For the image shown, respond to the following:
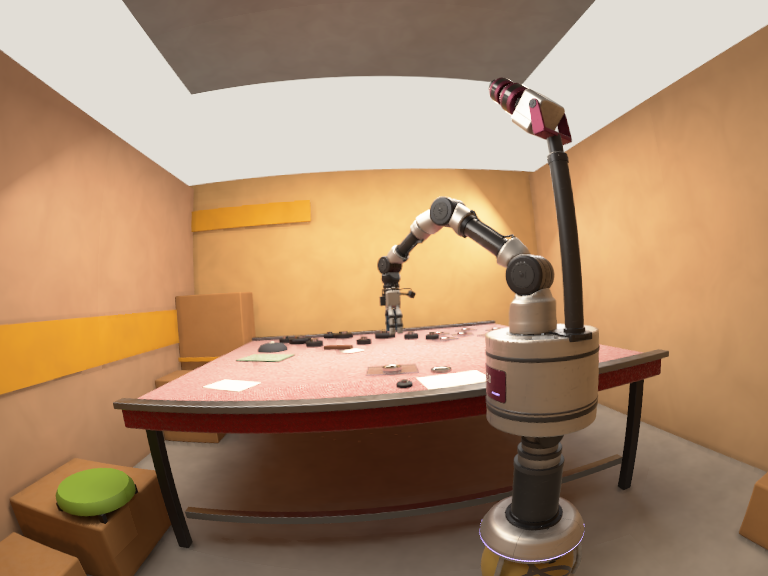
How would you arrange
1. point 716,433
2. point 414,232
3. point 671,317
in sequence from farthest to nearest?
point 671,317 → point 716,433 → point 414,232

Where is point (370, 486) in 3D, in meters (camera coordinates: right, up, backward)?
(-0.081, -1.196, -1.974)

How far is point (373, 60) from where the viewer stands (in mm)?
3598

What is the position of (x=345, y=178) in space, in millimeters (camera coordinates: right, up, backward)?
(-414, 1178, -3788)

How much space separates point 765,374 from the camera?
1182 mm

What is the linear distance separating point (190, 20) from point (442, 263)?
3.611m

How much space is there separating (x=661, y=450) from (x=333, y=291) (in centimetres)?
326.6

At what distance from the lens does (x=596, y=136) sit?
2.637 metres

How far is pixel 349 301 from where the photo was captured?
3.772 meters

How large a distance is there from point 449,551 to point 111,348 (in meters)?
2.389

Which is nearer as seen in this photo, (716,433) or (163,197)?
(716,433)

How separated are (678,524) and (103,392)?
334.2 cm

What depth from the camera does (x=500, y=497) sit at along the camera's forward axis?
141.3 centimetres

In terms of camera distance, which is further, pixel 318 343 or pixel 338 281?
pixel 338 281

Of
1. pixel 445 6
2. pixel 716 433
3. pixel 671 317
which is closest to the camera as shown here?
pixel 716 433

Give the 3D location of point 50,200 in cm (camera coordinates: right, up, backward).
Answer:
(-188.5, 49.5, -140.6)

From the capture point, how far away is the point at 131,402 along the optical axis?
45.56 inches

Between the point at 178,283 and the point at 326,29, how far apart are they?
2930mm

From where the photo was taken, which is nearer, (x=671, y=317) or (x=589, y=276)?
(x=671, y=317)

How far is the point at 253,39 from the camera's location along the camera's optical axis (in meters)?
2.938

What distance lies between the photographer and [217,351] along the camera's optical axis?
3145 millimetres

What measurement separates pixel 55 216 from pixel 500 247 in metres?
2.286

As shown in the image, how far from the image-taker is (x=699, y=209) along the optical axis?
5.493 feet
